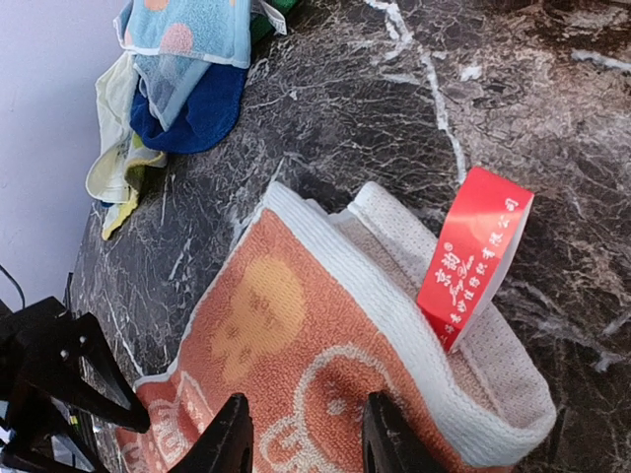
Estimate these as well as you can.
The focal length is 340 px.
Query: Work out whether the spot at pixel (x=541, y=380) or the spot at pixel (x=364, y=71) is the more distant one.
Result: the spot at pixel (x=364, y=71)
Query: What is the direct line distance between the spot at pixel (x=364, y=71) and the spot at pixel (x=547, y=186)? Round it. Say it as you would aloud.
Result: ten centimetres
Query: The spot at pixel (x=420, y=170): less than 7 centimetres from camera?
Result: no
